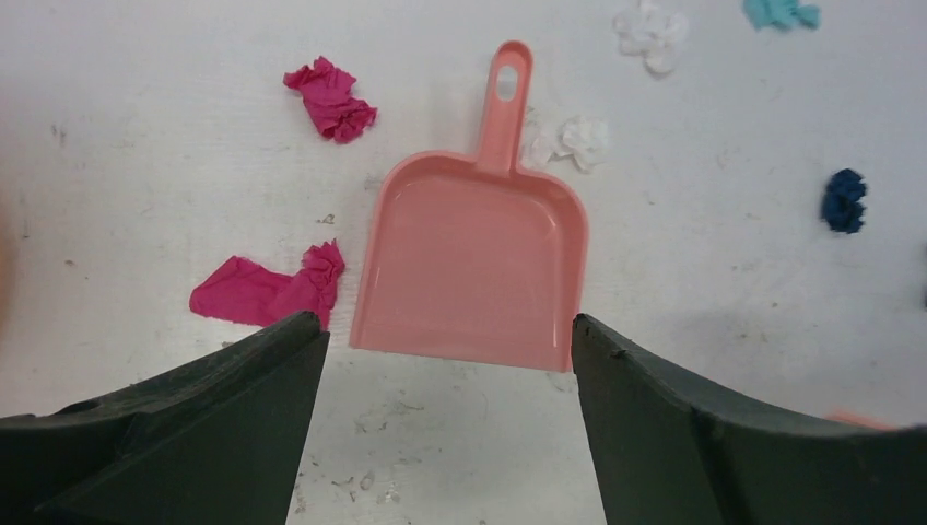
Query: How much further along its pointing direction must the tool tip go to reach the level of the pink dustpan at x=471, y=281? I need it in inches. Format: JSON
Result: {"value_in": 4.3}
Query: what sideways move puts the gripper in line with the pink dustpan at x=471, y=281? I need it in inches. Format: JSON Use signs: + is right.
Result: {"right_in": 0.4}
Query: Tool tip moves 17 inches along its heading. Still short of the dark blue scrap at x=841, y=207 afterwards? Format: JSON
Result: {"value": false}
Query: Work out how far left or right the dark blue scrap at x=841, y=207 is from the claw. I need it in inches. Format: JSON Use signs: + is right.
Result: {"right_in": 12.7}
